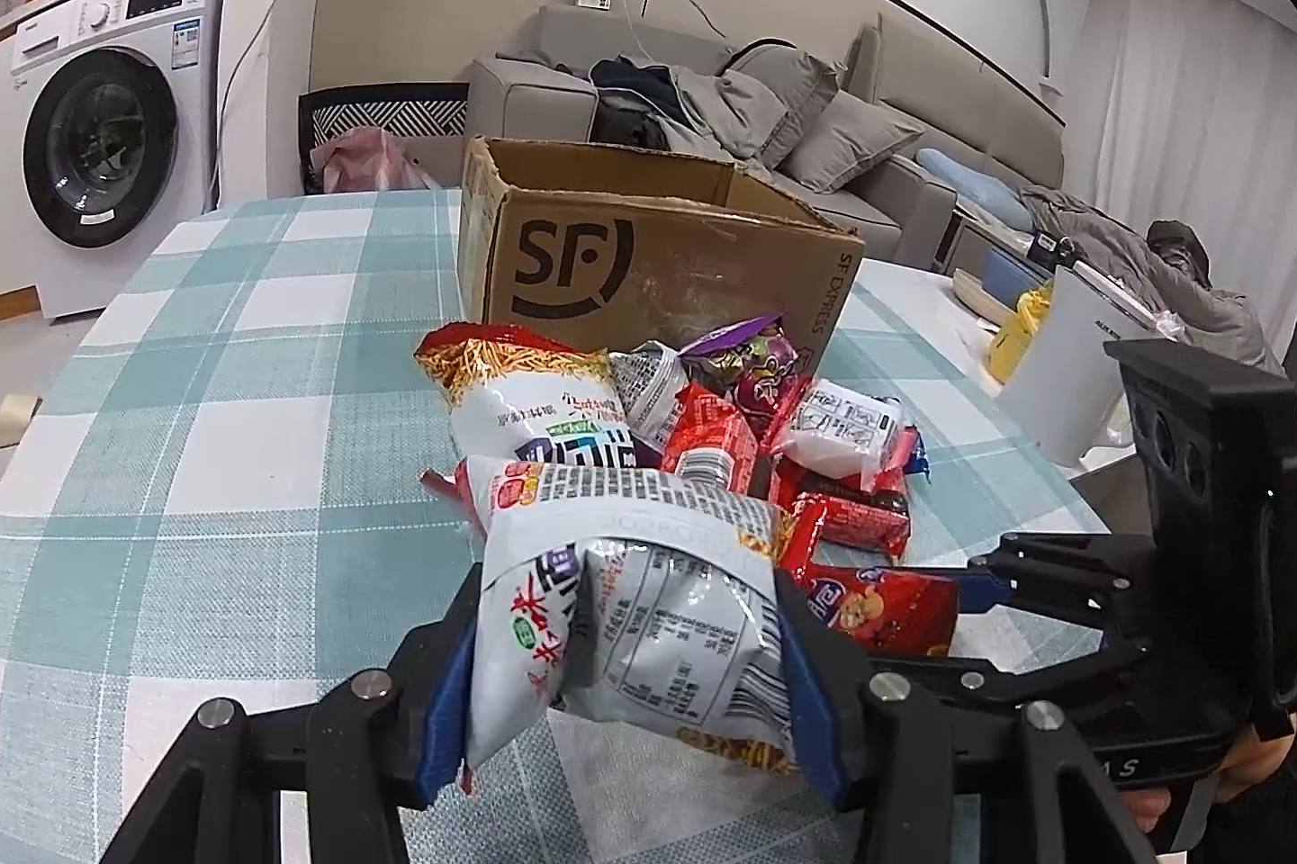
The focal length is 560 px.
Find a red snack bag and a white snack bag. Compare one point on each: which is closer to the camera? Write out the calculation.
Red snack bag: pixel (714, 445), depth ≈ 20.0 cm
White snack bag: pixel (523, 396), depth ≈ 17.1 cm
Compare the depths: 17.1 < 20.0
Closer: white snack bag
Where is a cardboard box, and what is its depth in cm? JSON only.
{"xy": [583, 246], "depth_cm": 24.1}
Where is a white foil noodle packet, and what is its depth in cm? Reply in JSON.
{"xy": [628, 591], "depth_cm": 9.6}
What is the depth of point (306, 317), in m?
0.309
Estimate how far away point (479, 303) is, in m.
0.262
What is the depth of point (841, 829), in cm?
14.3
